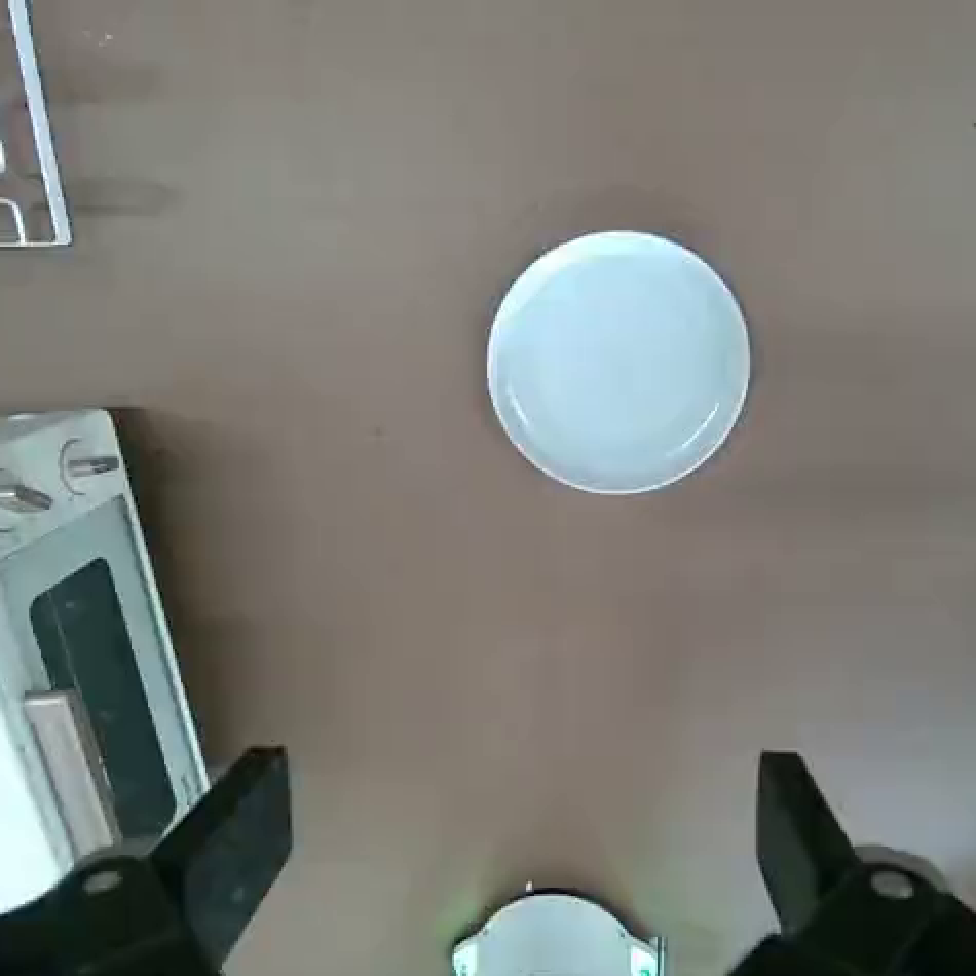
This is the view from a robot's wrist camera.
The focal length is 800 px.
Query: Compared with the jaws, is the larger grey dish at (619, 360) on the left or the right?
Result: right
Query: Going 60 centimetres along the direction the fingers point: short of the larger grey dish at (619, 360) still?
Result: no
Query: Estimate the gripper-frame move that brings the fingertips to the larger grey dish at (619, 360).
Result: right: 3.6 centimetres / up: 10.0 centimetres / forward: 43.0 centimetres
